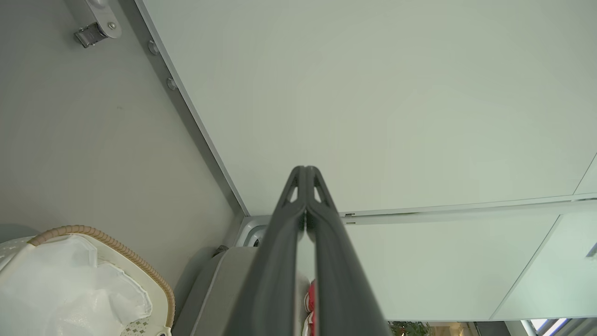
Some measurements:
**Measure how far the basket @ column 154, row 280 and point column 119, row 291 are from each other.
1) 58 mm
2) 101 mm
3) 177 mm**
1) 58 mm

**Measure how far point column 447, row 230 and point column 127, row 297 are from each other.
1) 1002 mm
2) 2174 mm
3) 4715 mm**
1) 1002 mm

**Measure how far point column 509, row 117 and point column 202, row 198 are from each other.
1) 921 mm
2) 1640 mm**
1) 921 mm

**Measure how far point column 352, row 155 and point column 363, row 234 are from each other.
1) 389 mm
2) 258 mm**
1) 389 mm

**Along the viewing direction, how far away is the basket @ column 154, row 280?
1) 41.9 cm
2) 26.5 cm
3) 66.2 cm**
1) 41.9 cm

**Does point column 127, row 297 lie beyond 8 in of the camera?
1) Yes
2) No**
1) Yes

